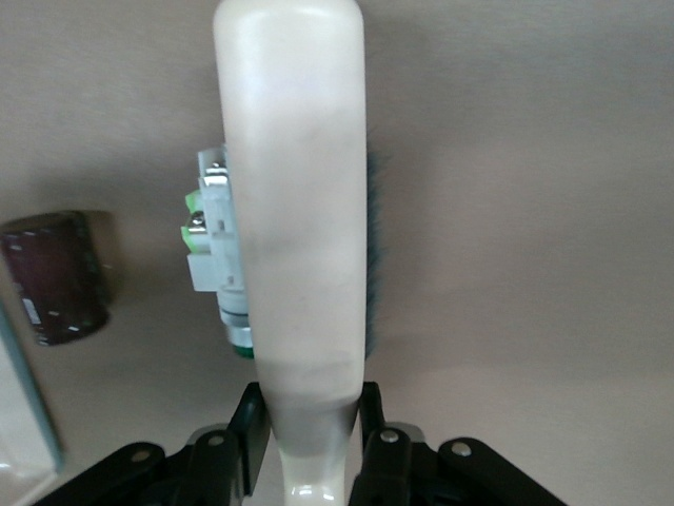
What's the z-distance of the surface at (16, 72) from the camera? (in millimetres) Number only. 157
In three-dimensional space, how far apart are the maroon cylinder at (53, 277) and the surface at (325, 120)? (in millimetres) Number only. 131
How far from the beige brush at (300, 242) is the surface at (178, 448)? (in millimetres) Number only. 176
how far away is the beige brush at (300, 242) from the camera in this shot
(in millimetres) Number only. 119
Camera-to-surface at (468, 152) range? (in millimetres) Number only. 157
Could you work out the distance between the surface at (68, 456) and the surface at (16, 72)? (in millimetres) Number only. 209
